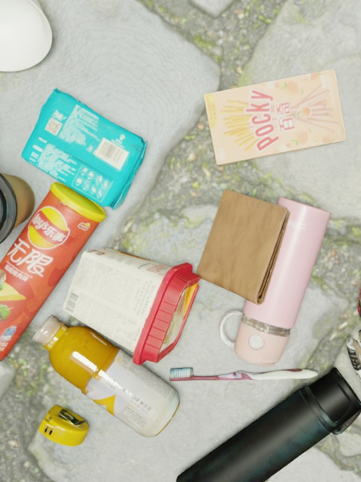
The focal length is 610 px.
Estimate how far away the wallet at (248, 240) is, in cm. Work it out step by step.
Edge pixels: (259, 199), (229, 291)
True size across the line of sight ≈ 11.3 cm
Size in the image = sqrt((259 - 229)^2 + (291 - 199)^2) = 97 px
Distance from the camera = focal length * true size / size in the image = 610 * 11.3 / 97 = 71.1 cm
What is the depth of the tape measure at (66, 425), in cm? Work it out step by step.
Edge pixels: (44, 417), (84, 439)
True size across the line of sight ≈ 5.6 cm
Size in the image = sqrt((84 - 44)^2 + (439 - 417)^2) = 46 px
Distance from the camera = focal length * true size / size in the image = 610 * 5.6 / 46 = 74.3 cm
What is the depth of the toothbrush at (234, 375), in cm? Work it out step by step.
Edge pixels: (169, 374), (318, 374)
True size across the line of sight ≈ 18.8 cm
Size in the image = 318 - 169 = 149 px
Distance from the camera = focal length * true size / size in the image = 610 * 18.8 / 149 = 77.0 cm
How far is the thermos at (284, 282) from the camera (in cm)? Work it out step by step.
Edge pixels: (305, 204), (243, 360)
True size across the line of sight ≈ 20.1 cm
Size in the image = sqrt((305 - 243)^2 + (360 - 204)^2) = 168 px
Distance from the camera = focal length * true size / size in the image = 610 * 20.1 / 168 = 73.0 cm
